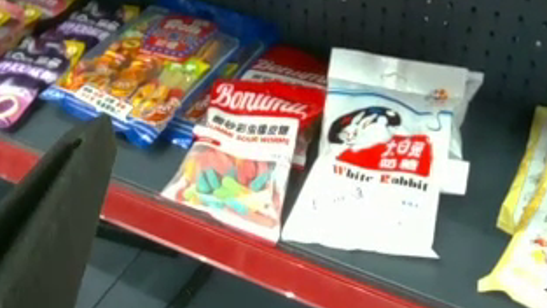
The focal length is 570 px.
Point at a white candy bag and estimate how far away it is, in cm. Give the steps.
Position in the image: (366, 207)
Edge pixels: (320, 141), (446, 170)
Apparent span = sqrt((446 - 320)^2 + (170 - 141)^2) = 129 px
True span ≈ 12.1 cm
Depth = focal length * true span / apparent span = 570 * 12.1 / 129 = 53.5 cm
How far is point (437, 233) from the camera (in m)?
0.523
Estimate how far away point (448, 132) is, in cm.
54.8
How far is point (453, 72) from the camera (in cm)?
58.4
